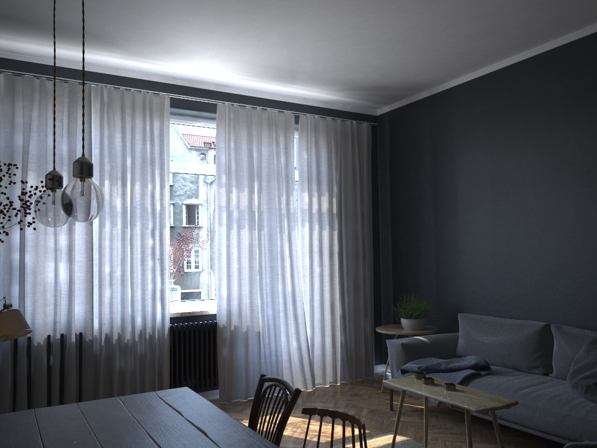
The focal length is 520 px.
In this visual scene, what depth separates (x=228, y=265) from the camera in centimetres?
477

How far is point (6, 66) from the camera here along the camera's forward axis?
413cm

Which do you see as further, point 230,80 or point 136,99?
point 230,80

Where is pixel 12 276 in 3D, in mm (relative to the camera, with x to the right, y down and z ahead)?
(-2187, 340, 3954)

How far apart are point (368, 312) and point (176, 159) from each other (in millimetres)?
2553

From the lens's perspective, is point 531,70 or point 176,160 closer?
point 531,70

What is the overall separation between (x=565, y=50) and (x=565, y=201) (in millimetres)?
1180

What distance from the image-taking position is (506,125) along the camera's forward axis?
4503 millimetres

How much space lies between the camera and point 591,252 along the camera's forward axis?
385 centimetres

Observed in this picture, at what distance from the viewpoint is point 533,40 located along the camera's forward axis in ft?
13.4

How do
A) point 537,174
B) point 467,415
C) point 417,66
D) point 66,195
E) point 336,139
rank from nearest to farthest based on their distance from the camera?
point 66,195, point 467,415, point 537,174, point 417,66, point 336,139

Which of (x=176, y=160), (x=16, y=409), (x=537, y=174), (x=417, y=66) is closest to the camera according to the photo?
(x=16, y=409)

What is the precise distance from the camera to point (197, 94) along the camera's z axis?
4.93m

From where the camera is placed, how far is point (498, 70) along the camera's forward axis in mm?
4580

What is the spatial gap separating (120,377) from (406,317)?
262 centimetres

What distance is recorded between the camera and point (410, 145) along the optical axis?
555 centimetres

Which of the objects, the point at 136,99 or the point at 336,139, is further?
the point at 336,139

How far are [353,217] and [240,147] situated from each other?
1.44 metres

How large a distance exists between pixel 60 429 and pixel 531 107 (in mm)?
4093

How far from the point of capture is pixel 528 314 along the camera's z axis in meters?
4.30

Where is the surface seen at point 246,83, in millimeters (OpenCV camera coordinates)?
(-497, -1436, 4980)

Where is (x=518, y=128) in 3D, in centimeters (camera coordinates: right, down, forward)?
(187, -88, 440)

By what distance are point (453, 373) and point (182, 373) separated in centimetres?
230
